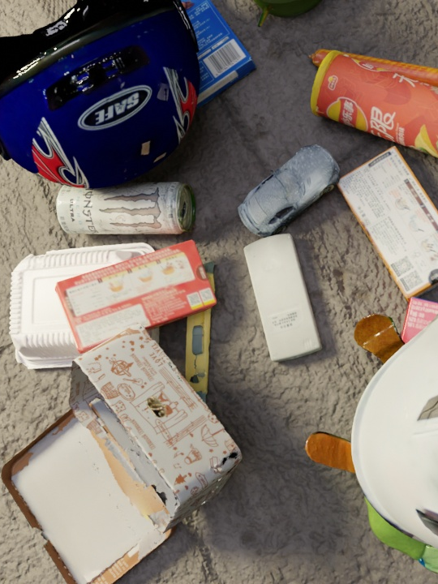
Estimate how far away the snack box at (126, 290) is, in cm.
77.9
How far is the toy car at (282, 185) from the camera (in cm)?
80.5
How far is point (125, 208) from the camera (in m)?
0.808
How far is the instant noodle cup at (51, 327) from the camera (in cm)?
82.8
